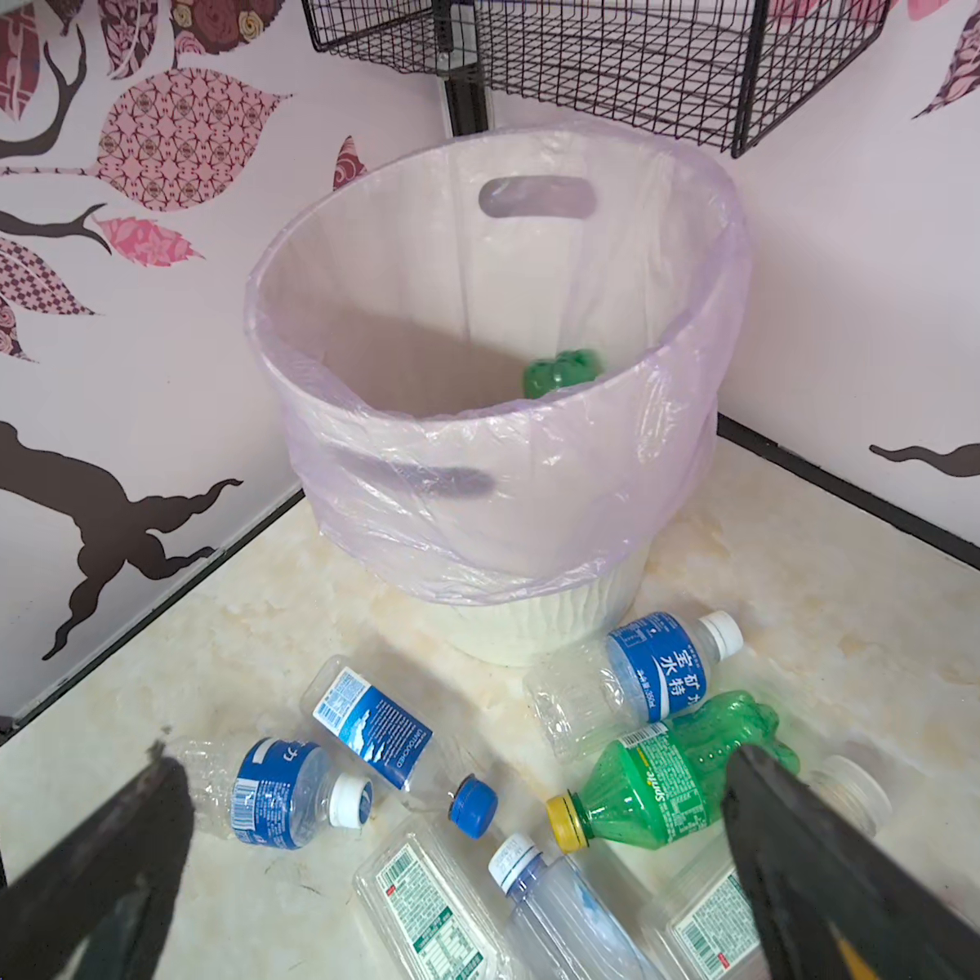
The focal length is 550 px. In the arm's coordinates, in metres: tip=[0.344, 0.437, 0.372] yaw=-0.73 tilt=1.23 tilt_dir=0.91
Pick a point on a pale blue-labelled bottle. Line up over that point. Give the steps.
Pale blue-labelled bottle: at (567, 937)
Going straight down, the gripper lands at: (548, 948)
Offset right in the picture: about 0.013 m
Offset up in the picture: about 0.005 m
Picture right, in the arm's axes = (cos(yaw), sin(yaw)) = (cos(-0.73), sin(-0.73)) = (0.745, -0.667)
Picture up, in the arm's axes = (-sin(yaw), cos(yaw)) = (0.667, 0.745)
Move = offset right * picture right + offset up * picture up = 0.013 * (0.745, -0.667) + 0.005 * (0.667, 0.745) = (0.013, -0.005) m
Target = tip + move = (0.344, 0.437) + (0.013, -0.005) = (0.357, 0.432) m
Distance to move = sqrt(0.013^2 + (-0.005)^2) = 0.014 m
Lined up before moving (within 0.02 m)? 0.014 < 0.02, so yes
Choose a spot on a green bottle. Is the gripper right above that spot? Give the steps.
Green bottle: at (649, 798)
Going straight down, the gripper lands at: (548, 948)
Offset right in the picture: about 0.072 m
Offset up in the picture: about 0.063 m
Picture right, in the arm's axes = (cos(yaw), sin(yaw)) = (cos(-0.73), sin(-0.73)) = (0.745, -0.667)
Picture up, in the arm's axes = (-sin(yaw), cos(yaw)) = (0.667, 0.745)
Move = offset right * picture right + offset up * picture up = 0.072 * (0.745, -0.667) + 0.063 * (0.667, 0.745) = (0.096, -0.001) m
Target = tip + move = (0.344, 0.437) + (0.096, -0.001) = (0.440, 0.436) m
Distance to move = sqrt(0.096^2 + (-0.001)^2) = 0.096 m
Lined up (within 0.02 m)? 0.096 >= 0.02, so no
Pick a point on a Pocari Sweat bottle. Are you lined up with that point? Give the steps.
Pocari Sweat bottle: at (420, 760)
Going straight down, the gripper lands at: (548, 948)
Offset right in the picture: about -0.073 m
Offset up in the picture: about 0.093 m
Picture right, in the arm's axes = (cos(yaw), sin(yaw)) = (cos(-0.73), sin(-0.73)) = (0.745, -0.667)
Picture up, in the arm's axes = (-sin(yaw), cos(yaw)) = (0.667, 0.745)
Move = offset right * picture right + offset up * picture up = -0.073 * (0.745, -0.667) + 0.093 * (0.667, 0.745) = (0.008, 0.118) m
Target = tip + move = (0.344, 0.437) + (0.008, 0.118) = (0.352, 0.555) m
Distance to move = sqrt(0.008^2 + 0.118^2) = 0.118 m
Lined up (within 0.02 m)? 0.118 >= 0.02, so no
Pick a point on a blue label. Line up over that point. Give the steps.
Blue label: at (654, 641)
Going straight down, the gripper lands at: (548, 948)
Offset right in the picture: about 0.096 m
Offset up in the picture: about 0.153 m
Picture right, in the arm's axes = (cos(yaw), sin(yaw)) = (cos(-0.73), sin(-0.73)) = (0.745, -0.667)
Picture up, in the arm's axes = (-sin(yaw), cos(yaw)) = (0.667, 0.745)
Move = offset right * picture right + offset up * picture up = 0.096 * (0.745, -0.667) + 0.153 * (0.667, 0.745) = (0.174, 0.050) m
Target = tip + move = (0.344, 0.437) + (0.174, 0.050) = (0.518, 0.487) m
Distance to move = sqrt(0.174^2 + 0.050^2) = 0.181 m
Lined up before moving (within 0.02 m)? 0.181 >= 0.02, so no
